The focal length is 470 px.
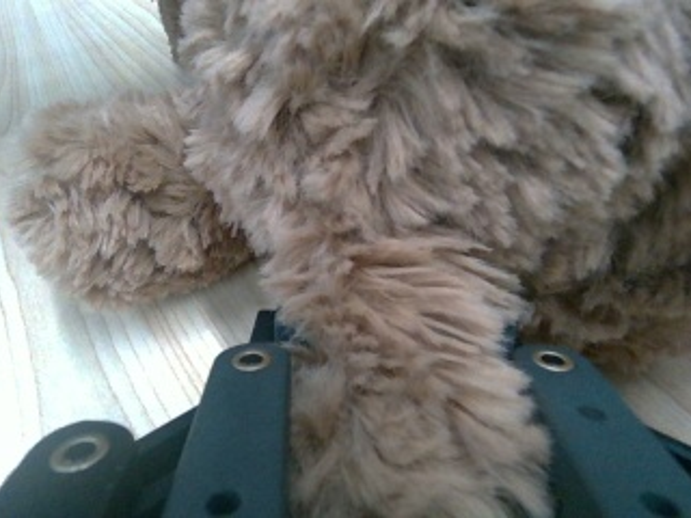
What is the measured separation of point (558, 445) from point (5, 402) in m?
0.144

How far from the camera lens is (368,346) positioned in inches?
2.80

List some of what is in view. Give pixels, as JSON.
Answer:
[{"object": "brown plush bear", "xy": [482, 162]}]

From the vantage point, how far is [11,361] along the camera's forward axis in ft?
0.458

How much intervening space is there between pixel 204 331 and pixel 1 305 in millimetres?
78

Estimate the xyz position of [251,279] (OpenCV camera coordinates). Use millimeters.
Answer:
(-29, 6, 142)

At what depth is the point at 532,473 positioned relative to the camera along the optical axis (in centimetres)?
6.1

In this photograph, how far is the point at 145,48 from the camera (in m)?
0.256

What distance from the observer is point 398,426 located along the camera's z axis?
0.065 metres

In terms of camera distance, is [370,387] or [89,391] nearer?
[370,387]

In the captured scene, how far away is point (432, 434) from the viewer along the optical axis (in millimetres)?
64

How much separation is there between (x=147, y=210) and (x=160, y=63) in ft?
0.494

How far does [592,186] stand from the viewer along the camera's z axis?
0.233 ft

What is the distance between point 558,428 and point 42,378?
138 mm

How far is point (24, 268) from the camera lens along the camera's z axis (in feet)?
0.534

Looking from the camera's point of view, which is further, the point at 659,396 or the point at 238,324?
the point at 238,324

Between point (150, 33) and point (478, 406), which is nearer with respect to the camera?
point (478, 406)

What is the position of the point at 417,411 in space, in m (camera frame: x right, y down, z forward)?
(0.010, 0.021, 0.066)
